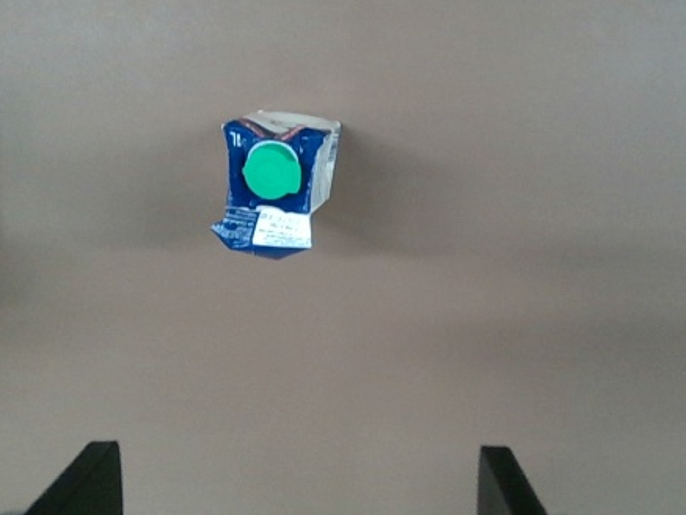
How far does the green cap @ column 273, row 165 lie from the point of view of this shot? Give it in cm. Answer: Depth: 36.1 cm.
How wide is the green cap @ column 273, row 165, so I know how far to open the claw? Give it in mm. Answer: It measures about 34 mm.
